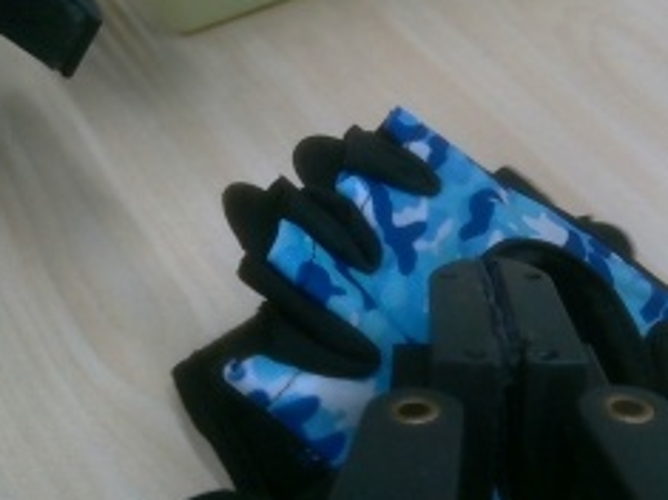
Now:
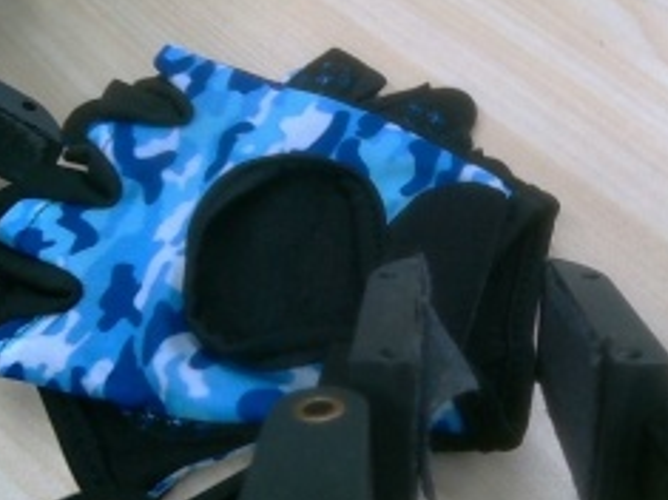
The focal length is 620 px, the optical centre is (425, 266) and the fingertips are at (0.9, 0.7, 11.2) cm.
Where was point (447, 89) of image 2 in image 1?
[609, 225]
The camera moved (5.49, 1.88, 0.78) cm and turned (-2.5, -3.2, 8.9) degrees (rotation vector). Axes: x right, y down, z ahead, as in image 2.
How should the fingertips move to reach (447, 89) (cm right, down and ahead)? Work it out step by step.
In image 1: (609, 225)
Lens distortion: small
With the camera's turn undone = (609, 225) rotated by (2.5, 3.2, -8.9) degrees = (637, 165)
Parallax in x = 637 - 447 = 190 px
Pixels from centre = 637 - 425 = 212 px
Depth = (focal length * move right - pixels from centre * move ahead) / parallax = (620 * 5.49 - 212 * 0.78) / 190 = (3403.8 - 165.36) / 190 = 3238.44 / 190 = 17.0 cm
Right of the camera = (x - centre x) * depth / focal length = (447 - 425) * 17.0 / 620 = 0.6 cm
Down from the camera = (y - centre y) * depth / focal length = (89 - 266) * 17.0 / 620 = -4.9 cm
From the fingertips = (right, down, depth) - fingertips = (0.6, -4.9, 17.0) - (0.9, 0.7, 11.2) = (-0.3, -5.6, 5.8) cm
Between the fingers? no
